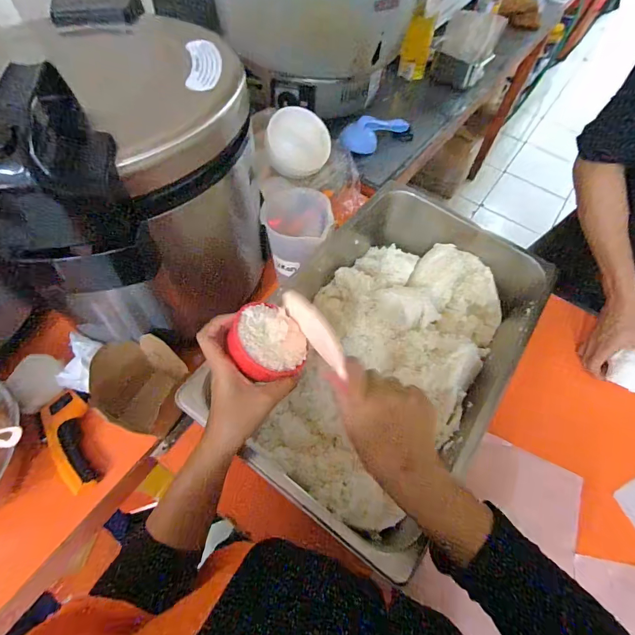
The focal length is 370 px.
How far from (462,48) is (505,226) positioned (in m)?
1.313

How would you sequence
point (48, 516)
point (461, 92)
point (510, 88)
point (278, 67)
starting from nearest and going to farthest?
point (48, 516) < point (278, 67) < point (461, 92) < point (510, 88)

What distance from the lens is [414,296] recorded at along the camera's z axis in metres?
0.593

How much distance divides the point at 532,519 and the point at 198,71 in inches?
29.31

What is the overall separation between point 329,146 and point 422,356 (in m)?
0.466

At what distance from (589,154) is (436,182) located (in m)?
1.491

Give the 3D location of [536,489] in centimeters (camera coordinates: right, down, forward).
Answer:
(33.2, 26.1, 56.8)

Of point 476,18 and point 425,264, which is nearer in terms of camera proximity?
point 425,264

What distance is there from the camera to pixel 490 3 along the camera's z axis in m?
1.147

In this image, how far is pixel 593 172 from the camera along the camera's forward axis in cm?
63.5

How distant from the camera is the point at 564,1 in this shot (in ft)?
5.358

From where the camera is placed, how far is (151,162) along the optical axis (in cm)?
37.4

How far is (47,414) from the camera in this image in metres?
0.549

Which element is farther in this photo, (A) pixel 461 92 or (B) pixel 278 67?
(A) pixel 461 92

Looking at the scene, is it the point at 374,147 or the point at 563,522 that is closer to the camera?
the point at 563,522

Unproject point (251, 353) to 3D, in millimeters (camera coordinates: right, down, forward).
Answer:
(-67, 36, 381)

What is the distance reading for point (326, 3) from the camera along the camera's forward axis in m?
0.749

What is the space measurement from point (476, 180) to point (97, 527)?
2.291 meters

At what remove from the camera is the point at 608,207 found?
2.073 ft

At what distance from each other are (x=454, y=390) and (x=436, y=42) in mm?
1119

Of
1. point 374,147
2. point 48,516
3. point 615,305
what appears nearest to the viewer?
point 48,516

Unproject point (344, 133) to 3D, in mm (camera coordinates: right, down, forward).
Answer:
(66, -451, 917)

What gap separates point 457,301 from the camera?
66.3 cm
